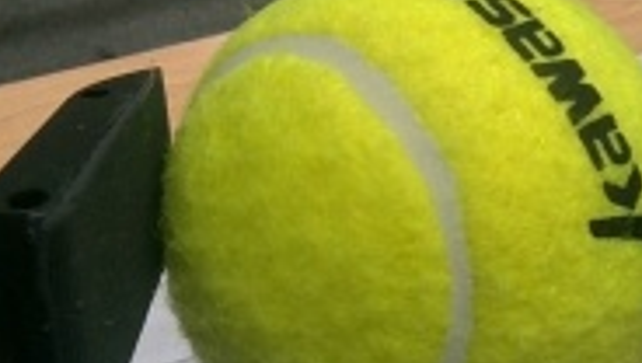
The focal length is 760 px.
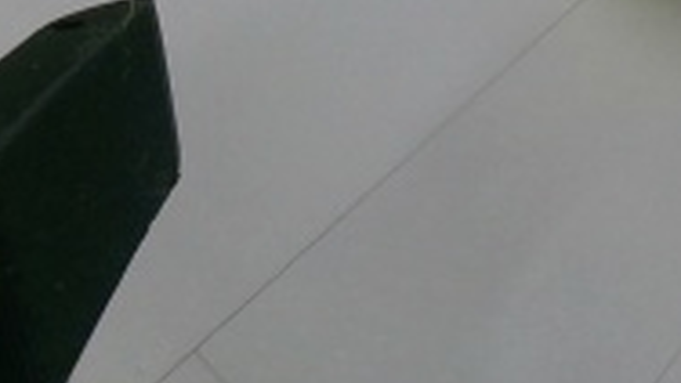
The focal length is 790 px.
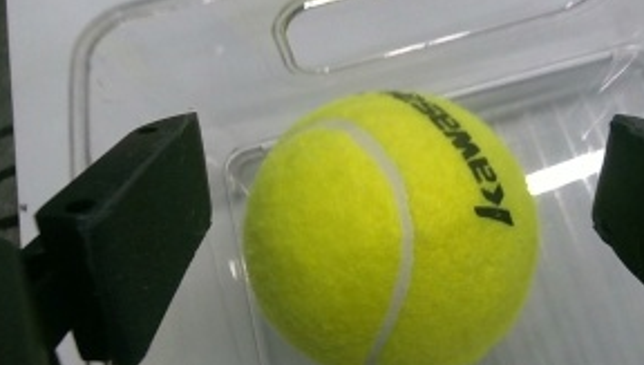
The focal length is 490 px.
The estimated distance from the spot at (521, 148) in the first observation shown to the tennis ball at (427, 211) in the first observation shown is 10 mm.
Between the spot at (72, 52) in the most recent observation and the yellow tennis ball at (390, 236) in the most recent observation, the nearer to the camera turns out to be the yellow tennis ball at (390, 236) in the most recent observation.
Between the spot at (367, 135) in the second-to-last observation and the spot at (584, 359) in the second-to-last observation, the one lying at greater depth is the spot at (367, 135) in the second-to-last observation.
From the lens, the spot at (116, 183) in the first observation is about 85 mm away.
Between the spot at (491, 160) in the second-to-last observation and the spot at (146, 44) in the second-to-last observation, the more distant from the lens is the spot at (491, 160) in the second-to-last observation.
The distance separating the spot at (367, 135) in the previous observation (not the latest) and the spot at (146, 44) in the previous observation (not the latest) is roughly 145 mm.
